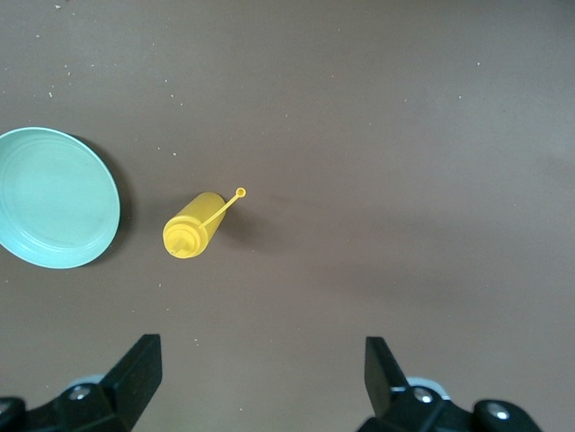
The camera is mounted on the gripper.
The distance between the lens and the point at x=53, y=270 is 530 mm.
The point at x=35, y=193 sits 494 mm from the camera.
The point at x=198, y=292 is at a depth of 537 mm.
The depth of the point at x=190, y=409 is 595 mm.
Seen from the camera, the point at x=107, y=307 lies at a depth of 545 mm.
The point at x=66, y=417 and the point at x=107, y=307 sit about 512 mm from each other.
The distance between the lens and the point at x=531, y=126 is 470 mm.
